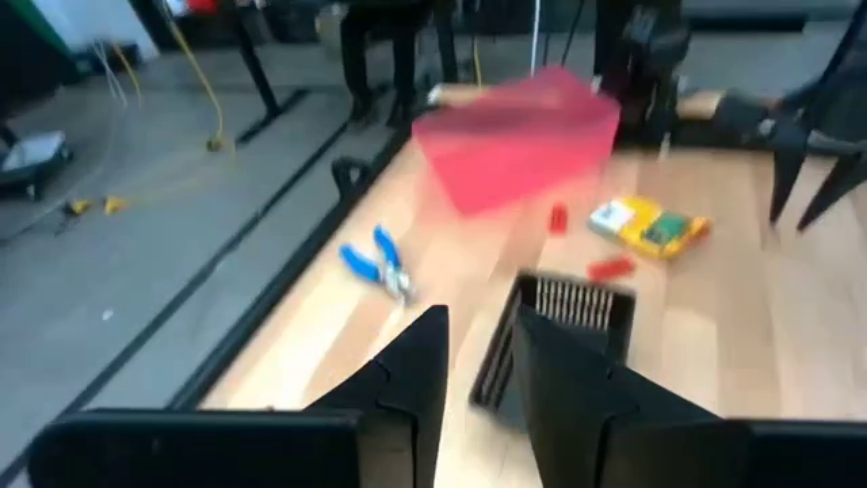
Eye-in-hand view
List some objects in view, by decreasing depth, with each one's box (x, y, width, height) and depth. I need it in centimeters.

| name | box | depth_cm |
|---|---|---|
| red block | [413, 68, 206, 148] | 71.7 |
| red block | [550, 205, 18, 30] | 57.8 |
| blue-handled pliers | [339, 225, 76, 77] | 53.3 |
| red block | [587, 256, 47, 25] | 50.5 |
| black plastic tray | [470, 272, 165, 139] | 43.8 |

